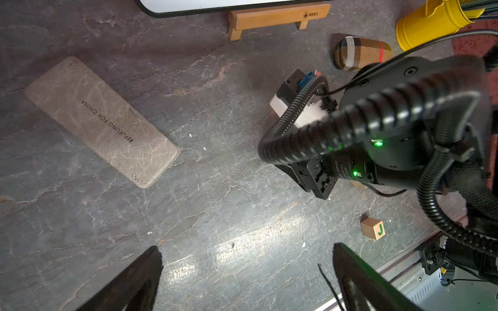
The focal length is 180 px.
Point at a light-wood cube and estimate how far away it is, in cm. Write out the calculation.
Location: (372, 226)
Edge pixels: (370, 237), (375, 219)
Span in pixels = sqrt((375 - 370)^2 + (237 - 219)^2) = 19 px
True span: about 3.9 cm
Depth = focal length * true span / span in pixels = 180 * 3.9 / 19 = 36.9 cm
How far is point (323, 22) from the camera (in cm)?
39.3
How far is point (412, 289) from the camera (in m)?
0.434
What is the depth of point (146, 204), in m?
0.251
